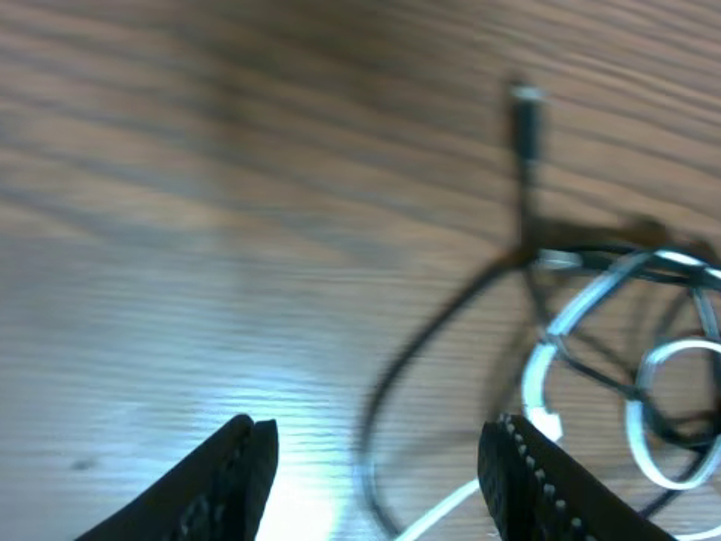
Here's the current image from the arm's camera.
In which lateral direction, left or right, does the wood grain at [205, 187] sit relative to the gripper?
left

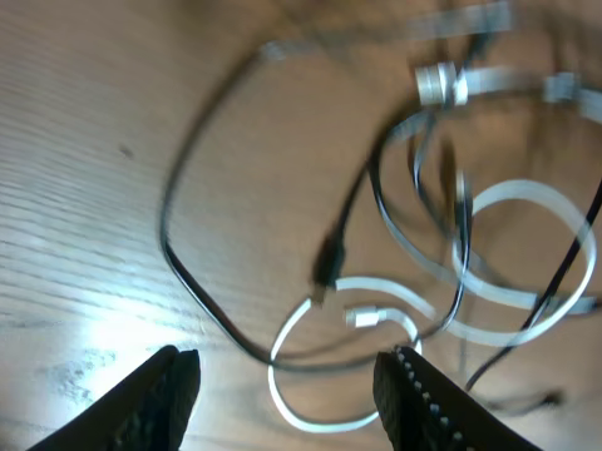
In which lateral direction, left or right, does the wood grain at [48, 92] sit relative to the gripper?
left

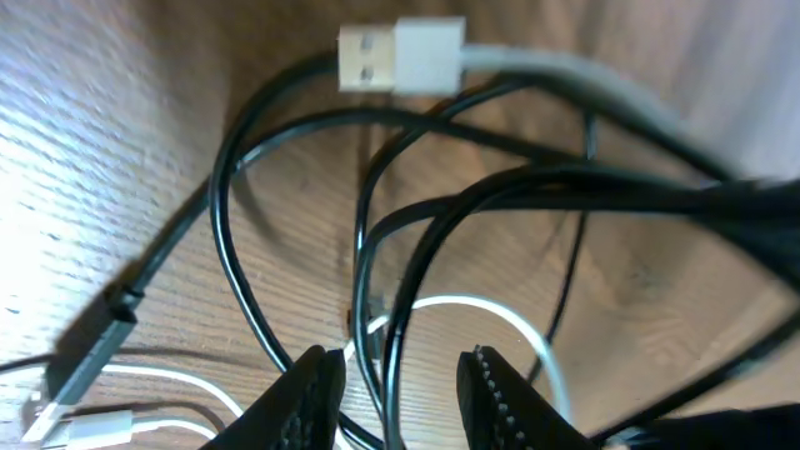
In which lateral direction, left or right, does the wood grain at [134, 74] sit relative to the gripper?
left

